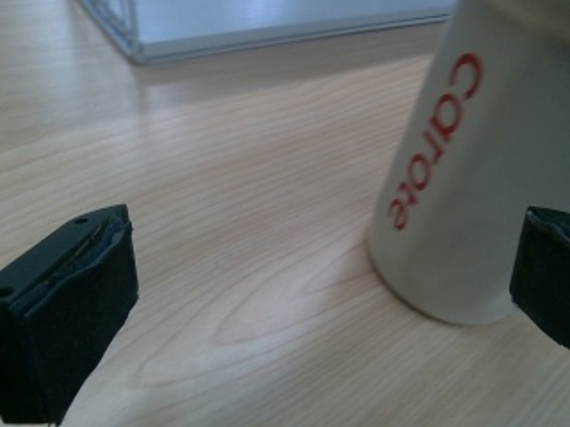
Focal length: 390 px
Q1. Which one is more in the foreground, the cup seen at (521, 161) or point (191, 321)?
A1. the cup seen at (521, 161)

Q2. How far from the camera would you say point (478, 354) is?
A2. 6.1 in

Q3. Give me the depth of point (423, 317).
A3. 6.4 in

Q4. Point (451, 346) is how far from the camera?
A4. 6.1 in

